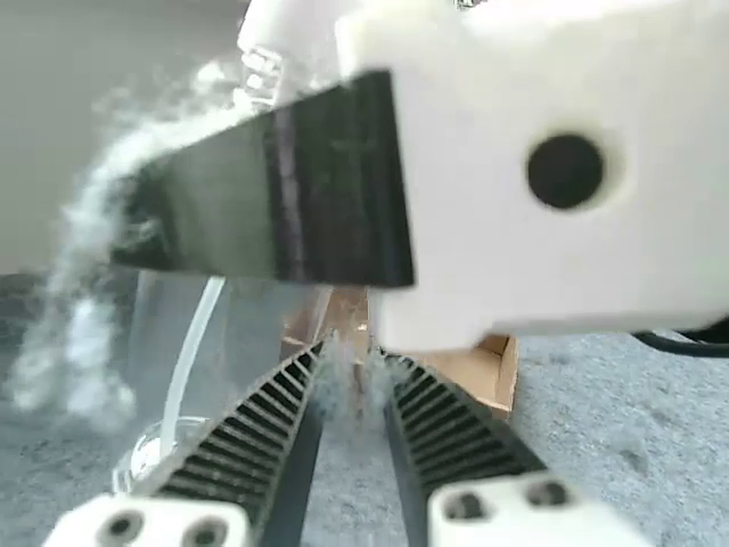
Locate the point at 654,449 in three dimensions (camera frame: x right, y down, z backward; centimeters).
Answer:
(20.7, 12.6, -36.7)

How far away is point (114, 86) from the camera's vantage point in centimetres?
41.7

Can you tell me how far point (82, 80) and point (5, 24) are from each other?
0.061 meters

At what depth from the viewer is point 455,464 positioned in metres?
0.091

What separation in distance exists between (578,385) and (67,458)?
36.9cm

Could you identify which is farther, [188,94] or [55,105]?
[188,94]

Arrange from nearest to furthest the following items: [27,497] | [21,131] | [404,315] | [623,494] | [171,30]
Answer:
1. [404,315]
2. [27,497]
3. [623,494]
4. [21,131]
5. [171,30]

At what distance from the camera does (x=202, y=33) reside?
0.443 m

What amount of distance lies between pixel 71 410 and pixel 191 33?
0.315 metres

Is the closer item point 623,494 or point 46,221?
point 623,494

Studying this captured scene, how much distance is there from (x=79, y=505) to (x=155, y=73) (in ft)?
1.103

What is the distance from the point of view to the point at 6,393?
12.14 inches

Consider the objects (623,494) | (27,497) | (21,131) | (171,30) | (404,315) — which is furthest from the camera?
(171,30)

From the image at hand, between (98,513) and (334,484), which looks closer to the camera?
(98,513)

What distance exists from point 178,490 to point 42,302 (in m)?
0.388

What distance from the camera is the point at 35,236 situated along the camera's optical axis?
422 mm

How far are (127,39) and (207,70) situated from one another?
7.0cm

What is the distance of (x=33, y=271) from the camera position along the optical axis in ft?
1.416

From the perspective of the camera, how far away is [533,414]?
1.252ft

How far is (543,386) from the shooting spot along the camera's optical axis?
0.418 m

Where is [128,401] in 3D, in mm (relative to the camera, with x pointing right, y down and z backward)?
(-148, 81, -322)

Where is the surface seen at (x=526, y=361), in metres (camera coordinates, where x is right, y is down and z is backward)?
(0.142, 0.079, -0.450)

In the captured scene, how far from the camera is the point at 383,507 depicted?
279 millimetres
